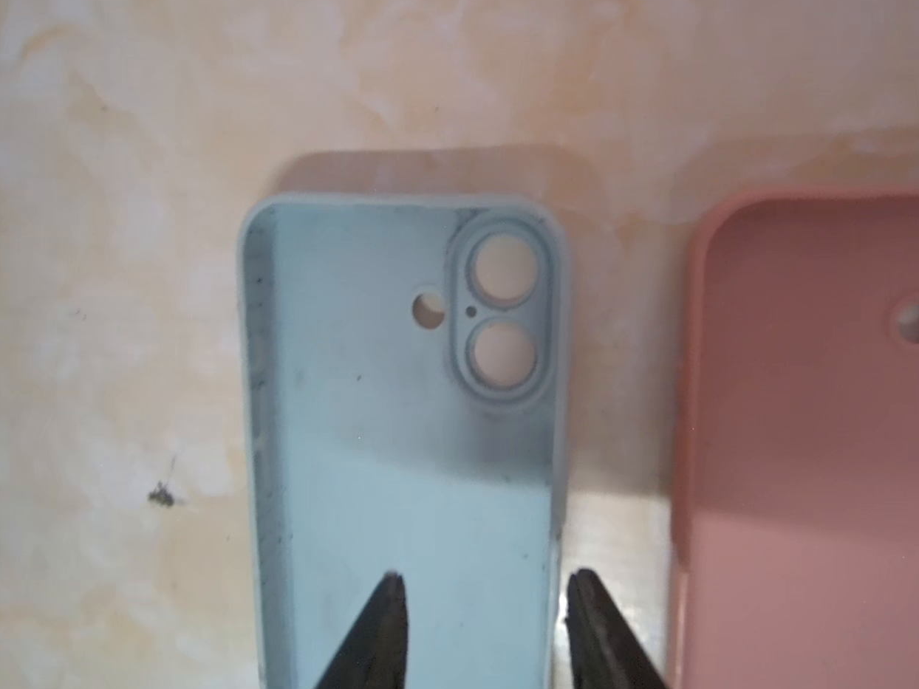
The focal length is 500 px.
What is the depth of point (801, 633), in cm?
10.5
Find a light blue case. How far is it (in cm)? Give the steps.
Location: (411, 468)
Edges: (251, 486), (566, 489)
Size in pixels = √((566 − 251)² + (489 − 486)²) = 315 px
True size ≈ 7.7 cm
Depth = focal length × true size / size in pixels = 500 × 7.7 / 315 = 12.2 cm
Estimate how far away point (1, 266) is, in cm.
13.3
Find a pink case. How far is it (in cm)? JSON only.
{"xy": [910, 468], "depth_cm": 9.6}
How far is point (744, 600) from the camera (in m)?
0.11
